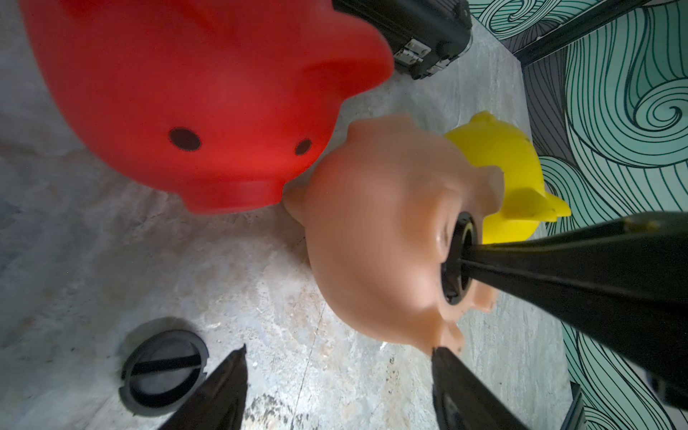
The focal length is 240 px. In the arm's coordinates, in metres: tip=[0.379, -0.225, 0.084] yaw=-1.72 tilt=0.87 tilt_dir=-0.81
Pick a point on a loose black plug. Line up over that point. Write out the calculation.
Loose black plug: pixel (164, 372)
Where the gripper would land: (270, 321)
Error right in the picture: about -0.054 m
Error up in the picture: about -0.015 m
Picture right, in the arm's axes = (cos(yaw), sin(yaw)) = (cos(-1.72), sin(-1.72)) = (-0.149, -0.989)
Picture up, in the arm's axes = (-sin(yaw), cos(yaw)) = (0.989, -0.149)
Move = error right * picture right + error up * picture up = -0.054 * (-0.149, -0.989) + (-0.015) * (0.989, -0.149) = (-0.007, 0.056) m
New position = tip + move = (0.379, -0.225) + (-0.007, 0.056) = (0.372, -0.169) m
Distance to move = sqrt((-0.007)^2 + 0.056^2) = 0.056 m
Lined up already (within 0.02 m)? 0.056 >= 0.02, so no
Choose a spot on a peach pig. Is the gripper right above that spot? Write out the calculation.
Peach pig: pixel (379, 238)
Where the gripper would land: (270, 321)
Error right in the picture: about 0.018 m
Error up in the picture: about 0.043 m
Picture right, in the arm's axes = (cos(yaw), sin(yaw)) = (cos(-1.72), sin(-1.72)) = (-0.149, -0.989)
Picture up, in the arm's axes = (-sin(yaw), cos(yaw)) = (0.989, -0.149)
Move = error right * picture right + error up * picture up = 0.018 * (-0.149, -0.989) + 0.043 * (0.989, -0.149) = (0.040, -0.024) m
New position = tip + move = (0.379, -0.225) + (0.040, -0.024) = (0.419, -0.249) m
Distance to move = sqrt(0.040^2 + (-0.024)^2) = 0.047 m
Lined up (within 0.02 m)? 0.047 >= 0.02, so no
